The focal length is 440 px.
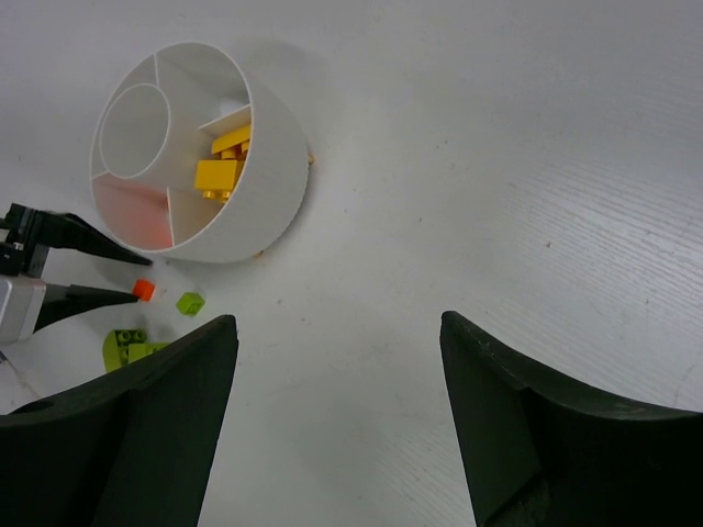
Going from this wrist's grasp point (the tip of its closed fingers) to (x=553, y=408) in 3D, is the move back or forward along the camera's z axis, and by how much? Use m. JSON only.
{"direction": "back", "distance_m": 0.081}

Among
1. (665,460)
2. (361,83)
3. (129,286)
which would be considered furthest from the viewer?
(129,286)

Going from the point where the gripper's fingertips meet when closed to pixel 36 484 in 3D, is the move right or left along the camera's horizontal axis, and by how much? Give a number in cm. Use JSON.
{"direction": "left", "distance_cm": 3.7}

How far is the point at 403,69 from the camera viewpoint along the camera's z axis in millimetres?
331

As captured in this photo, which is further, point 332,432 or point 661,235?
point 332,432

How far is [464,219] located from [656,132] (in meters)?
0.125

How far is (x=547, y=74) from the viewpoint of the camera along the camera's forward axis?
0.289 meters

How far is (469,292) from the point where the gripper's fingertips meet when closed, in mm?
168

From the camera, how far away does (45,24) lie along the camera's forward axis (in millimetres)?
529

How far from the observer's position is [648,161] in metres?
0.260

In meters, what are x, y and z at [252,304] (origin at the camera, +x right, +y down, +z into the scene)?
(-0.085, 0.032, 0.364)

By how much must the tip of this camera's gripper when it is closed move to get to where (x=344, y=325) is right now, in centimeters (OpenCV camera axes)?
(-0.2, 2.6, 18.0)

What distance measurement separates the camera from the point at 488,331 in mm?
287

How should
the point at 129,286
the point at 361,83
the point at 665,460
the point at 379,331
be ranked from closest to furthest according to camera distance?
the point at 665,460, the point at 379,331, the point at 361,83, the point at 129,286

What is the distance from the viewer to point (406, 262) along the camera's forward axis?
1.031ft

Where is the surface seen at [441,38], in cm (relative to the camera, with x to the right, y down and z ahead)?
(6.5, -17.0, 32.2)

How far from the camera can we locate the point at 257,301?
0.363 metres

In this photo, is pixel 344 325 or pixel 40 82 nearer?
pixel 344 325

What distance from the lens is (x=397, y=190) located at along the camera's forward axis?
32.3 cm

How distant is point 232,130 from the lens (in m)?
0.284

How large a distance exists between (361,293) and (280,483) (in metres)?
0.162

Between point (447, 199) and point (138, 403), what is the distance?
0.261 m

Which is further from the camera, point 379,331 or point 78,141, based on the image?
point 78,141

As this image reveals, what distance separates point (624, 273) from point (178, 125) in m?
0.285

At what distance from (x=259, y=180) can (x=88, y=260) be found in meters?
0.283

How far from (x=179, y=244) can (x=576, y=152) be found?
0.264 metres

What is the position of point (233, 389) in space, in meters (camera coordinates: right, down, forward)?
(-0.101, 0.103, 0.363)
